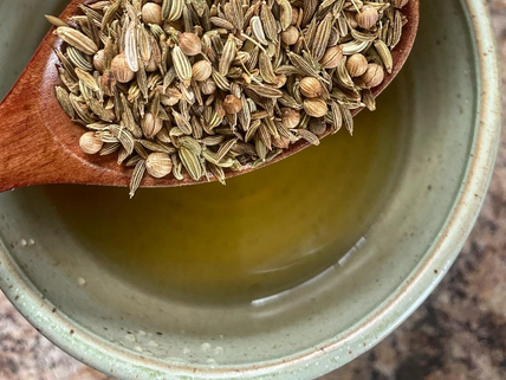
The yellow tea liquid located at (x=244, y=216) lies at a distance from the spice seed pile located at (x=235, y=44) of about 44 mm.
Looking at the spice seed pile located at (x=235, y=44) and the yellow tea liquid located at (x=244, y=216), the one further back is the yellow tea liquid.
